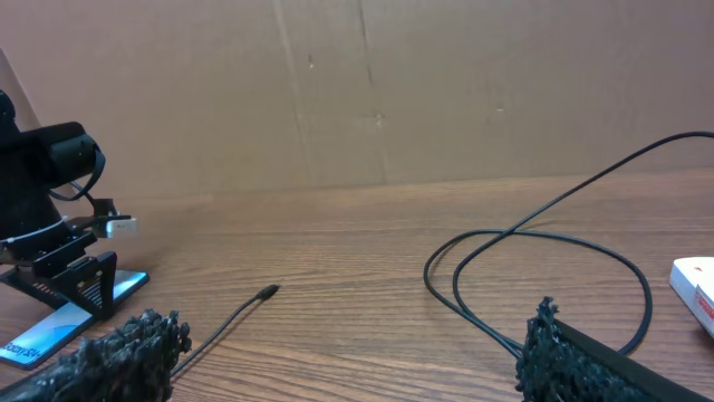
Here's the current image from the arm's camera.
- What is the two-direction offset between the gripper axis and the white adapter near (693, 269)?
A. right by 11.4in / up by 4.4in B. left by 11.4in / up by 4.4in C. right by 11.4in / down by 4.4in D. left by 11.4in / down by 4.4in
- C
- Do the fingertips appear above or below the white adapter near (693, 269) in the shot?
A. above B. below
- B
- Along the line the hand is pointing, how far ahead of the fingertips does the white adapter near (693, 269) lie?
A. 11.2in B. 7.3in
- B
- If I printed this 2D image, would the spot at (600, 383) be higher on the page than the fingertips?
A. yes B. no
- B
